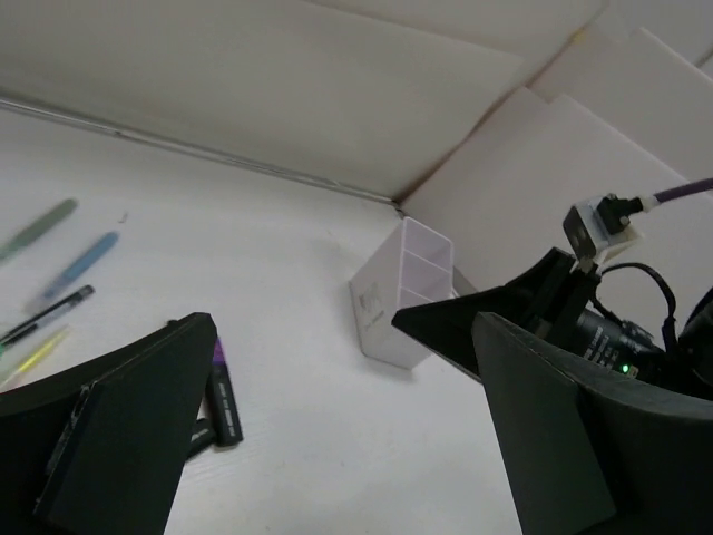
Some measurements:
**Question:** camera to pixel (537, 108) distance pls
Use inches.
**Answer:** roughly 34.4 inches

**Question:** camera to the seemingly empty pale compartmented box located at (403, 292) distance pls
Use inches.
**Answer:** roughly 22.2 inches

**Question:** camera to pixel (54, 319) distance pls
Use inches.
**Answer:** roughly 13.8 inches

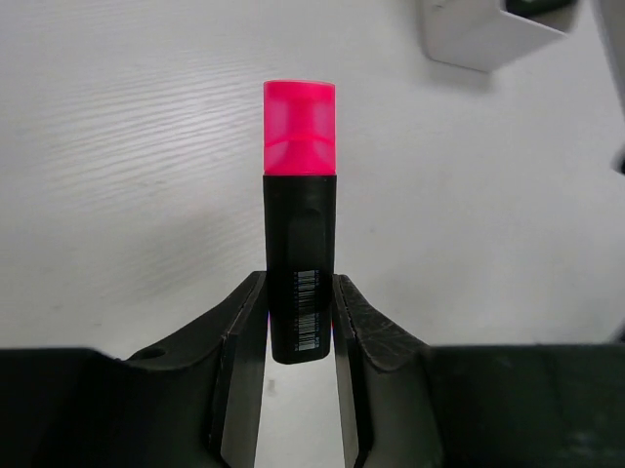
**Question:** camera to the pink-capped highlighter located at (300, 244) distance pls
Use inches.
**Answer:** roughly 5.4 inches

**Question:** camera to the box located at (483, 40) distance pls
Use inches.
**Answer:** roughly 11.6 inches

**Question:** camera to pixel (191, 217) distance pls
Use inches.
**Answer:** roughly 8.6 inches

